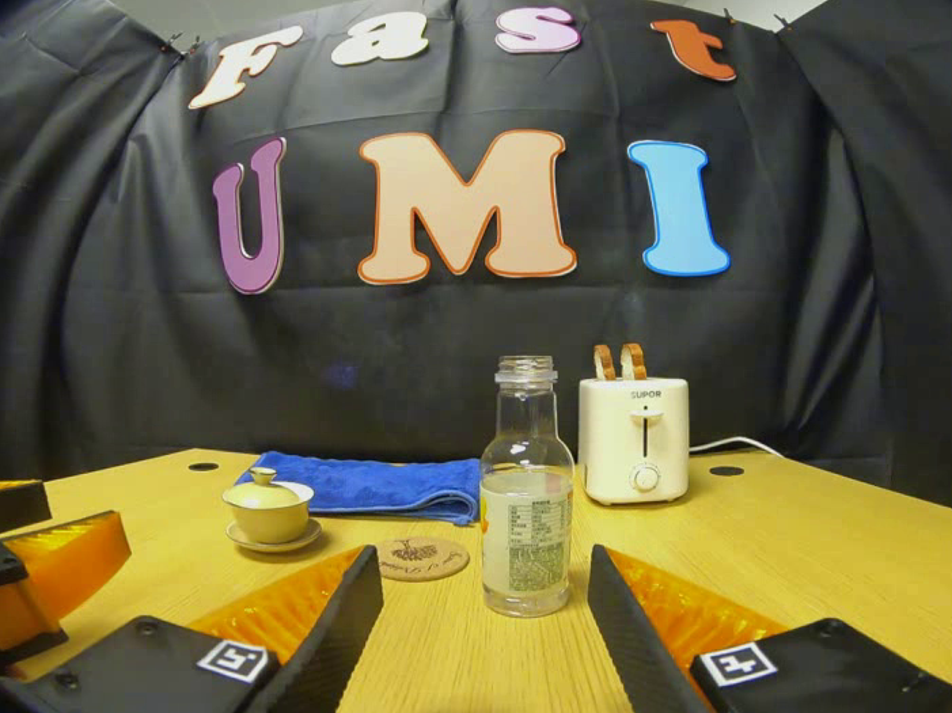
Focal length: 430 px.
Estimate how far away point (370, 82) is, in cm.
71.6
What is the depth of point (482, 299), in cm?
73.5
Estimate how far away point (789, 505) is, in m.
0.423
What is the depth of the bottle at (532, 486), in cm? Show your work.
Actual span ≈ 6.0 cm
Edge pixels: (479, 485), (572, 488)
Apparent span = √((572 - 479)² + (488 - 485)²) = 93 px
Distance from the camera = focal length · actual span / apparent span = 430 · 6.0 / 93 = 27.7 cm
